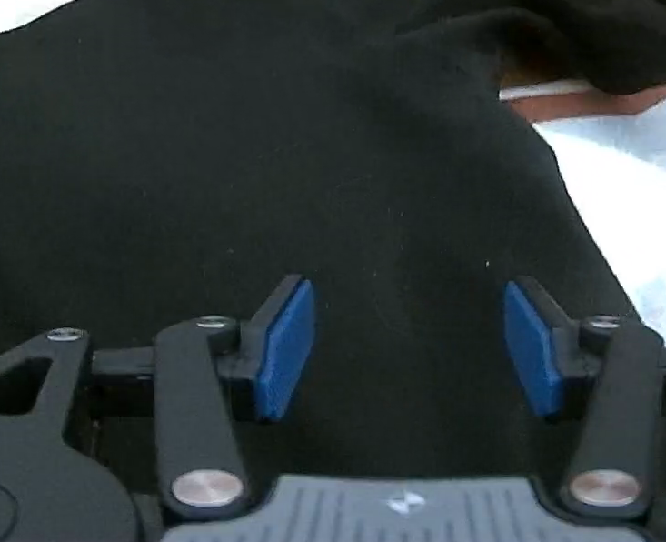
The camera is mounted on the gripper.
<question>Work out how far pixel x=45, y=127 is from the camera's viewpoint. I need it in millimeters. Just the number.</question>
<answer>217</answer>
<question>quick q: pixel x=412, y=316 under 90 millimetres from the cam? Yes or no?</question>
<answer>no</answer>
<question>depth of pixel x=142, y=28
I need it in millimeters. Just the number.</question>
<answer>259</answer>
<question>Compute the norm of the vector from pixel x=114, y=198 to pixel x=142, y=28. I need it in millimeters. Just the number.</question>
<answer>92</answer>
